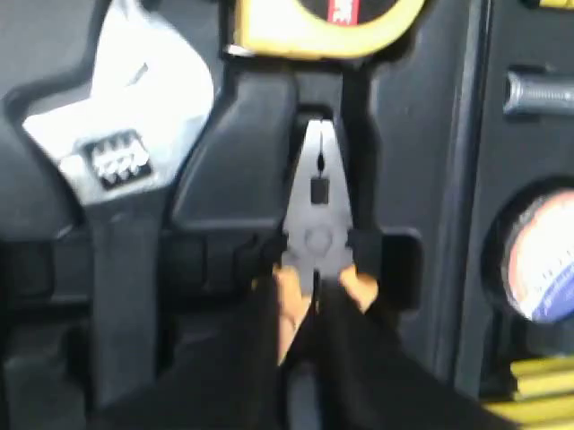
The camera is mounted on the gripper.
measured depth of the pliers near (316, 216)	153 millimetres
the spot at (123, 210) distance from viewpoint	129 millimetres
Distance (the spot at (282, 295), the spot at (484, 49))	105 millimetres
